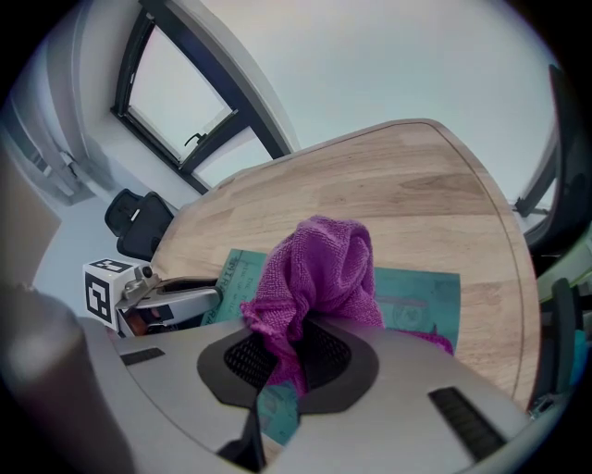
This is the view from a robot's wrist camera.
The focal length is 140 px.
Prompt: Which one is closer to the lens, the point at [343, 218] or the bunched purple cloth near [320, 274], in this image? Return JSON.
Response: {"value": "bunched purple cloth near [320, 274]"}

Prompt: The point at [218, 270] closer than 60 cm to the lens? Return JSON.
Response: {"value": true}

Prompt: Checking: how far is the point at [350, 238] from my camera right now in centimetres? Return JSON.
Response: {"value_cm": 6.9}

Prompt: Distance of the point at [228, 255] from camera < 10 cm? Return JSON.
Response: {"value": false}

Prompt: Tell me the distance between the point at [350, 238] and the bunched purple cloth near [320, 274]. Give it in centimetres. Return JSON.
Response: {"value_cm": 2.4}

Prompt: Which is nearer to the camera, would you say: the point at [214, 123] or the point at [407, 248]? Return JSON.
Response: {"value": "point at [407, 248]"}

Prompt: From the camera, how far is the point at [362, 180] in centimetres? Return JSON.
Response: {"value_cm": 18.9}

